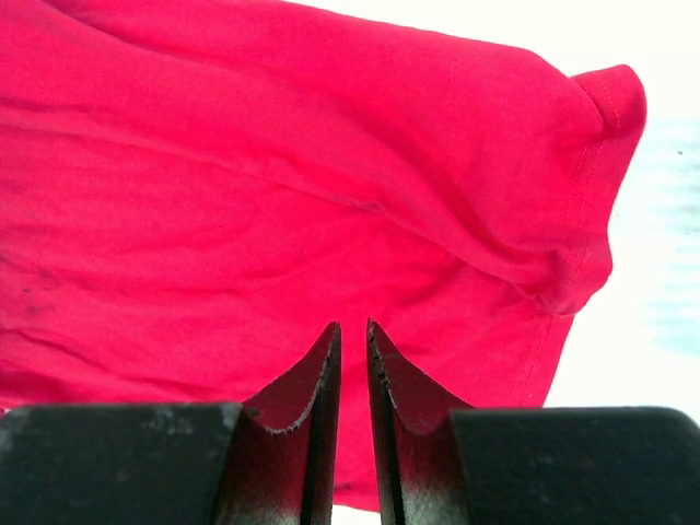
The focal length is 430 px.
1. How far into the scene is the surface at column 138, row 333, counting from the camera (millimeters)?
Approximately 293 millimeters
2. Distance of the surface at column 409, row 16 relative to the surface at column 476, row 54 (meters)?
Approximately 0.05 meters
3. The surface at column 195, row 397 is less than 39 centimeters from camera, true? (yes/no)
Yes
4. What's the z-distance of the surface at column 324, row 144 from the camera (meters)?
Approximately 0.22 meters
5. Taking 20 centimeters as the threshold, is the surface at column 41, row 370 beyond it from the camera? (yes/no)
Yes
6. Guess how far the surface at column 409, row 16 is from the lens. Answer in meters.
Approximately 0.22 meters
